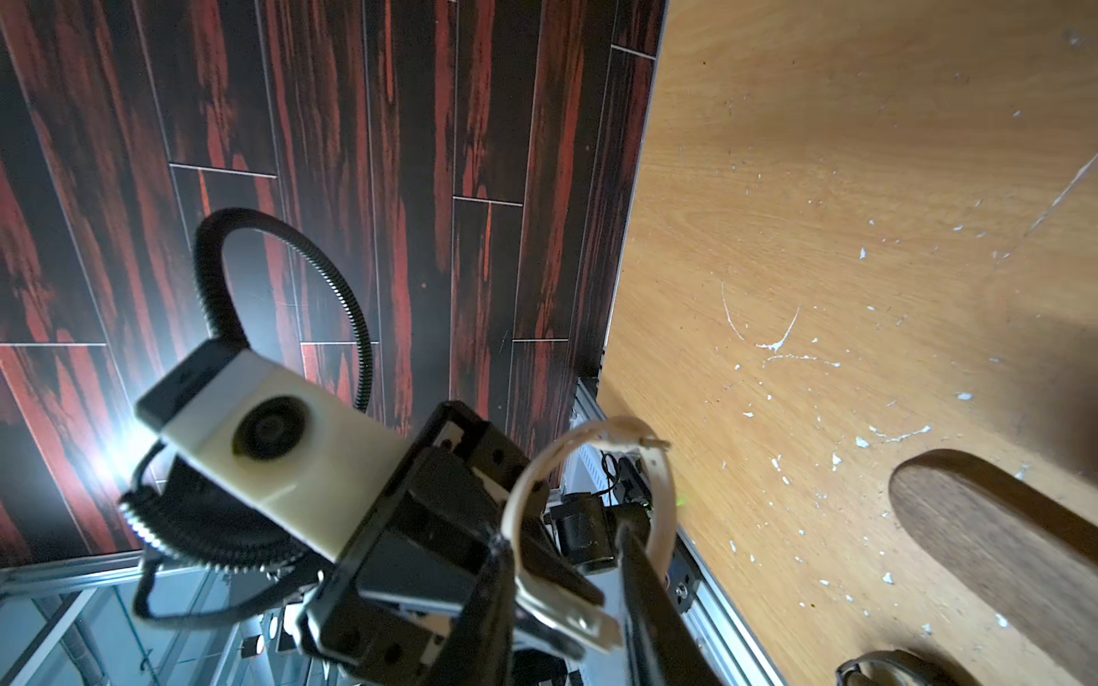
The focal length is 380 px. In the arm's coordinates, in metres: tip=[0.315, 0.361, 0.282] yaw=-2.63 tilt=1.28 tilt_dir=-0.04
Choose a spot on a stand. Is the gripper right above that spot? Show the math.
Stand: pixel (998, 535)
Spot straight below the gripper: (993, 486)
Offset right in the picture ≈ 0.001 m
Offset up in the picture ≈ -0.018 m
Picture right, in the arm's axes = (cos(yaw), sin(yaw)) = (cos(-2.63), sin(-2.63)) = (-0.872, -0.490)
Picture up, in the arm's axes = (-sin(yaw), cos(yaw)) = (0.490, -0.872)
Move = offset right · picture right + offset up · picture up = 0.001 · (-0.872, -0.490) + (-0.018) · (0.490, -0.872) = (-0.010, 0.015) m
New position = tip + move = (0.315, 0.361) + (-0.010, 0.015) = (0.305, 0.376) m
Length of the move = √((-0.010)² + 0.015²) = 0.018 m
Lined up (within 0.02 m)? 0.018 < 0.02, so yes
